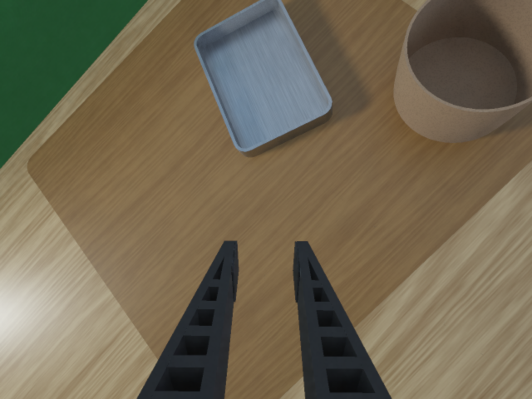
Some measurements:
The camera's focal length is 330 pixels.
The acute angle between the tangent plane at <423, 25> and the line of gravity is 1 deg.
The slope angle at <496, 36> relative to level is 87 deg.
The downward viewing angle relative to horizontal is 74 deg.
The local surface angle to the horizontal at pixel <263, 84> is 0 deg.
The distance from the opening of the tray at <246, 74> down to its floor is 0.020m.
